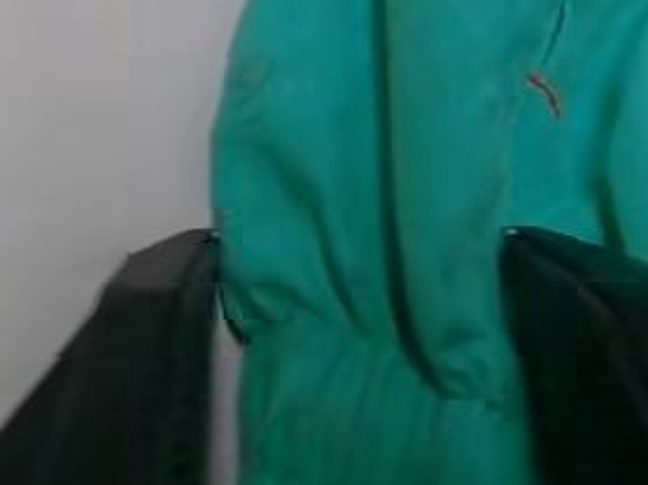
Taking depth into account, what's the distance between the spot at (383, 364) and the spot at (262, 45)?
36 mm
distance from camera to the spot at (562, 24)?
107 mm
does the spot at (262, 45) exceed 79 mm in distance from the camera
yes
